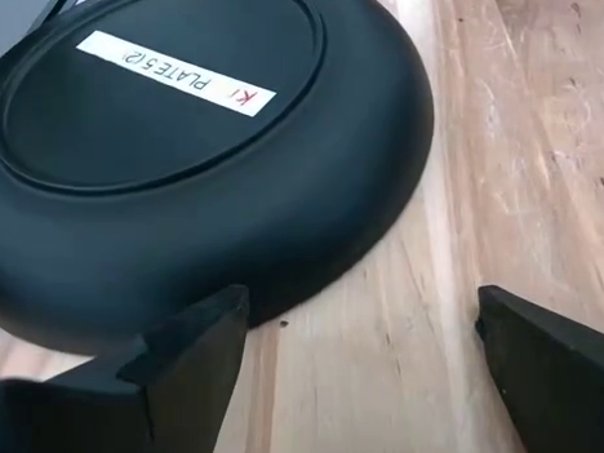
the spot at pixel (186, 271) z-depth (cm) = 11
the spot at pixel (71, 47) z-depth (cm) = 16
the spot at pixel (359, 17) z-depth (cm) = 15
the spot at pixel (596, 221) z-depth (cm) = 12
